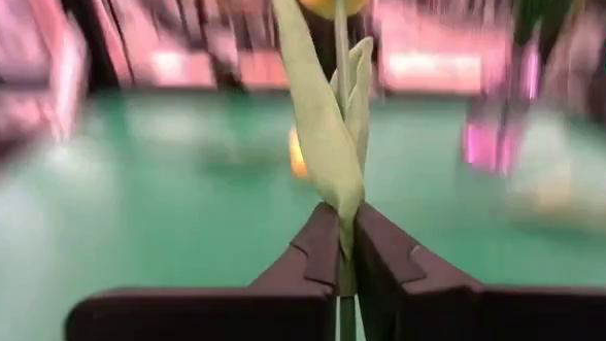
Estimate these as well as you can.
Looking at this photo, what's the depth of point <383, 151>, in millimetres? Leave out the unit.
388
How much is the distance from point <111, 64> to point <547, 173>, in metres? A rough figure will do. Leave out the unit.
0.63
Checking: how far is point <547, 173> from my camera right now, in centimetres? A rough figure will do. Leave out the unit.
35
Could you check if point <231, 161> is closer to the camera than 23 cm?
No
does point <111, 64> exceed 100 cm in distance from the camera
No
